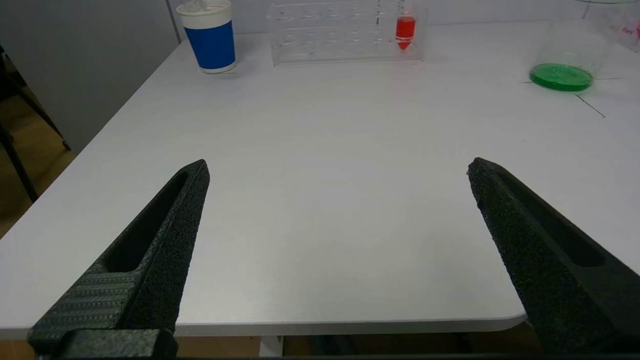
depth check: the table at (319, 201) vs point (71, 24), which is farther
It's point (71, 24).
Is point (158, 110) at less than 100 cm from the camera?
yes
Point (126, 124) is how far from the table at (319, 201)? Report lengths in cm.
roughly 28.7 cm
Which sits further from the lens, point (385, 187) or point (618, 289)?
Point (385, 187) is more distant.
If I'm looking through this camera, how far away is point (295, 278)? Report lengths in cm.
The depth is 23.8 cm.
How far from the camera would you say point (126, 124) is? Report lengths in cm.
Maybe 41.3 cm.
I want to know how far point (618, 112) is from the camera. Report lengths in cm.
Its depth is about 38.5 cm.
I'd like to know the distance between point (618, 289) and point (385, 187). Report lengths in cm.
23.9 cm
